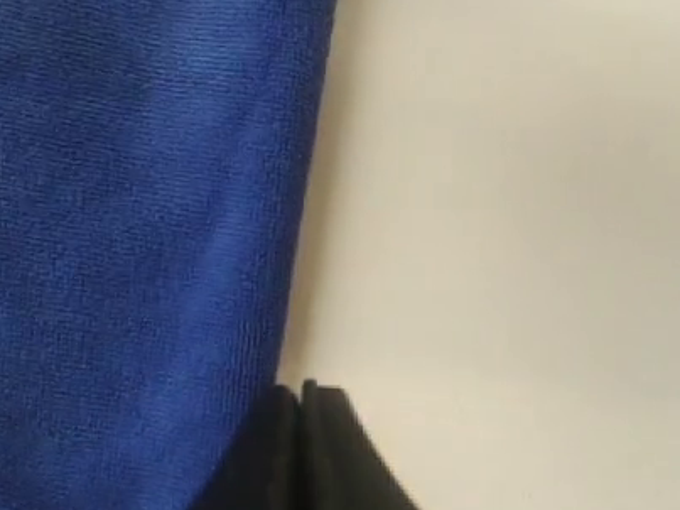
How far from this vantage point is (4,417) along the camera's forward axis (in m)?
0.179

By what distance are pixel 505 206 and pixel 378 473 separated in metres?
0.115

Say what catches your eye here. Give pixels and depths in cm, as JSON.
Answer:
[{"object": "white table", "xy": [561, 162], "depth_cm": 19.7}]

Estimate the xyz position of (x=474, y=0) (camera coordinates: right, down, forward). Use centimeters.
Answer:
(3.2, -6.0, 19.6)

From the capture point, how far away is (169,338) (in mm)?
183

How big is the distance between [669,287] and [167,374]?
11.7 cm

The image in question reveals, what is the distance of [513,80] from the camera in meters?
0.197

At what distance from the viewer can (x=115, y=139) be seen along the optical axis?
0.184m

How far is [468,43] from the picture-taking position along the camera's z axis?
0.196 metres

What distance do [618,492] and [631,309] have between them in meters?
0.042

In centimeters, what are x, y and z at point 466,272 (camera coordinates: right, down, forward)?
(2.9, 0.4, 19.5)

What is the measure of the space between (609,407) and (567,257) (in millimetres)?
36

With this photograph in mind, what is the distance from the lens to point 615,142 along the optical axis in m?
0.199

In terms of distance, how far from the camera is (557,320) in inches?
7.76

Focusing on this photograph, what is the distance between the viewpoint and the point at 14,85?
18.0 cm
